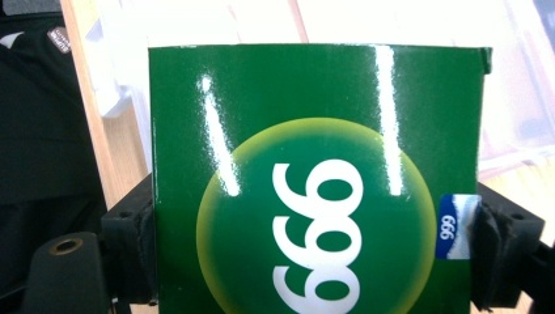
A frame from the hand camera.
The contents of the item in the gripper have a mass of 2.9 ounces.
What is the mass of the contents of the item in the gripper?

2.9 ounces

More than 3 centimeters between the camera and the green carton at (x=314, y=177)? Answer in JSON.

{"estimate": true}

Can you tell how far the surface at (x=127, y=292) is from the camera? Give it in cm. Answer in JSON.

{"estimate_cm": 7.0}

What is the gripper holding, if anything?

The gripper is holding a green box between its black fingers.

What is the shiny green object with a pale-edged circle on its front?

It is a glossy green box with white digit-like characters printed on it.

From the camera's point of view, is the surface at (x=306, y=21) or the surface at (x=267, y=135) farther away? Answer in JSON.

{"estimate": "surface at (x=306, y=21)"}

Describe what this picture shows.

A close-up view shows a glossy green box with white characters held between black gripper fingers, with clear plastic, light wood and black fabric behind it.

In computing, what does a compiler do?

A compiler translates source code into another form, such as machine code, that a computer can run.

